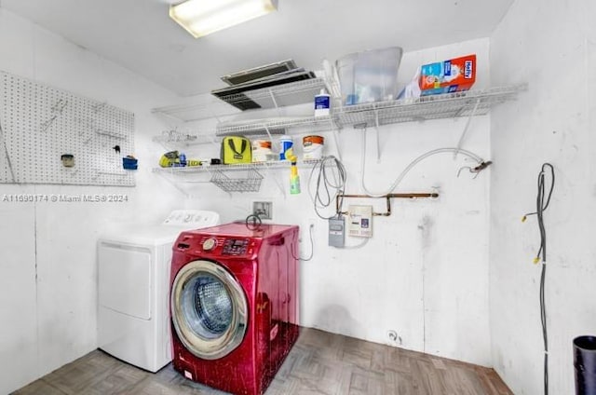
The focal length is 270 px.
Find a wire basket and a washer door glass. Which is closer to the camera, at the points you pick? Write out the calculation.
Wire basket: at (238, 181), depth: about 236.1 cm
Washer door glass: at (208, 309), depth: about 172.6 cm
Compare the depths: 172.6 < 236.1
Closer: washer door glass
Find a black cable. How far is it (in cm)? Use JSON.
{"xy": [328, 183], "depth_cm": 206.7}
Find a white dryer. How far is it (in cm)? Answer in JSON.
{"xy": [141, 288], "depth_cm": 167.1}
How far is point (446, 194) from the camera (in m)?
1.784
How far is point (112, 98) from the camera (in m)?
2.007
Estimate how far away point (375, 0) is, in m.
1.456
